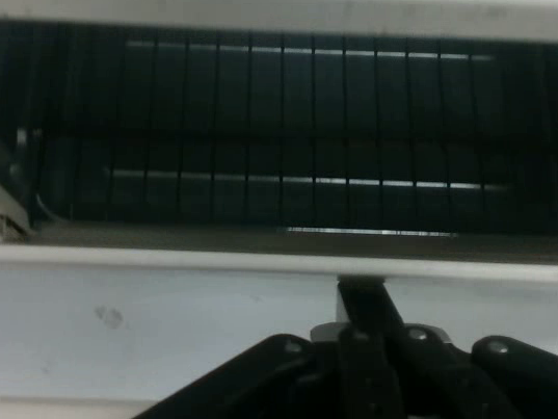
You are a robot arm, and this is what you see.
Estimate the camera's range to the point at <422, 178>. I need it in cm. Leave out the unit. 47
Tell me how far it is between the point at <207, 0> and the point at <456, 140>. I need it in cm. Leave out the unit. 34
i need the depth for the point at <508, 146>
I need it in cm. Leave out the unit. 48
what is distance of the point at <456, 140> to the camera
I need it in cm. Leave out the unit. 48
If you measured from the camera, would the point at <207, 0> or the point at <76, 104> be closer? point at <207, 0>
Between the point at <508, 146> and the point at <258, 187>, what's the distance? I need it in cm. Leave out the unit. 19
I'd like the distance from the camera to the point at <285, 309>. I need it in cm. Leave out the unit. 44
